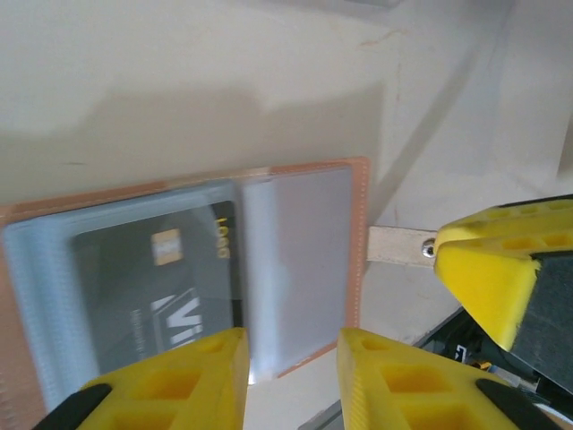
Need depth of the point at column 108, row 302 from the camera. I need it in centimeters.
10.6 centimetres
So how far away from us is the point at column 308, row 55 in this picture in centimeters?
15.4 centimetres
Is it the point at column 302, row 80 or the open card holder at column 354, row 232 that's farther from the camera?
the open card holder at column 354, row 232
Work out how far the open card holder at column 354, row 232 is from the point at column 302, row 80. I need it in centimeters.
8.0 centimetres
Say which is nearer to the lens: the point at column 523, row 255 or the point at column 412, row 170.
the point at column 523, row 255
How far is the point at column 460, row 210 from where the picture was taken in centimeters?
30.0 centimetres
